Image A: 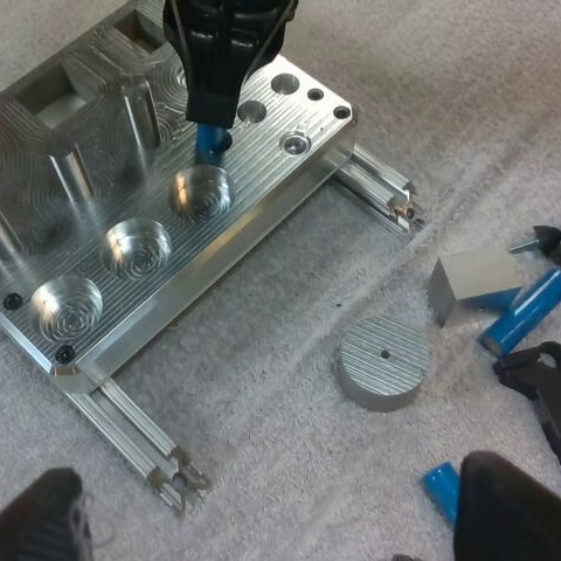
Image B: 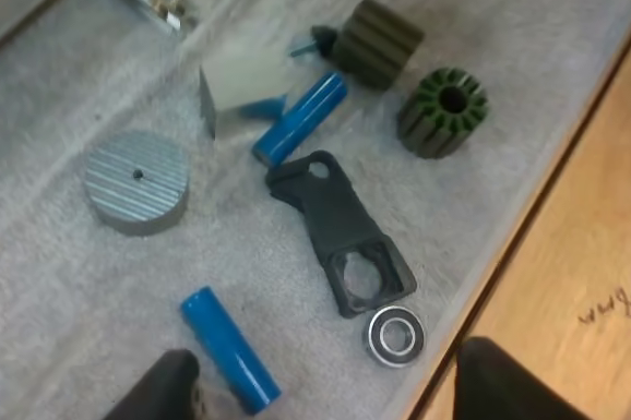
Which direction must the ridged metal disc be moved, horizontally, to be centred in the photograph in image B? Right.
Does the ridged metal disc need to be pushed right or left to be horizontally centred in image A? Left.
